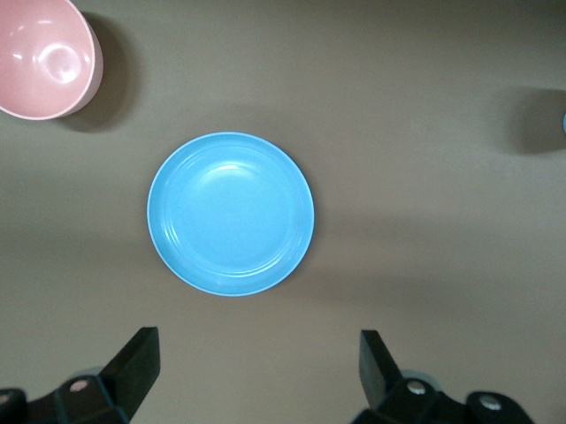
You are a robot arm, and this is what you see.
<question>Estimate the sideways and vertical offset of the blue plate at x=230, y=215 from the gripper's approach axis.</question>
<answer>left 5.5 cm, up 2.7 cm</answer>
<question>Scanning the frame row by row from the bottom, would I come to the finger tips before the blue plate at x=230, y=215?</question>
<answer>yes</answer>
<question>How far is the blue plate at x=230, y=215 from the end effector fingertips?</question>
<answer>27.5 cm</answer>
